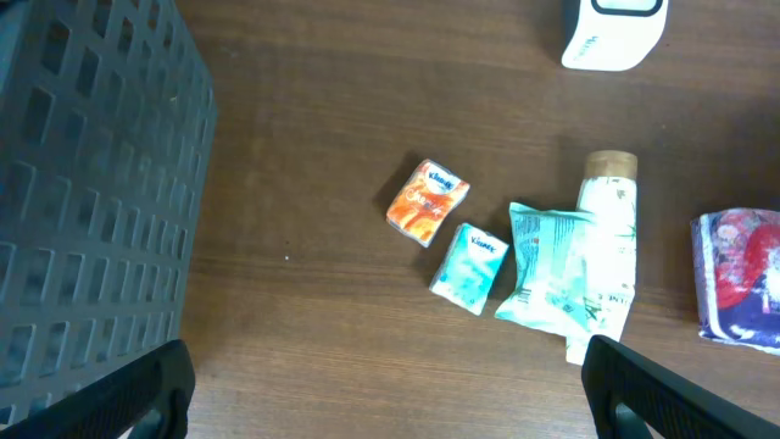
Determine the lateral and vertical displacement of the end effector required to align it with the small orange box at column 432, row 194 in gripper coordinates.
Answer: 4.0 centimeters to the right; 7.9 centimeters down
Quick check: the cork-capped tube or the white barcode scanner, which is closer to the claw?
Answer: the cork-capped tube
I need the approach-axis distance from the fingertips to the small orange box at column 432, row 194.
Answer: 29.6 centimeters
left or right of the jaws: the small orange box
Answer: right
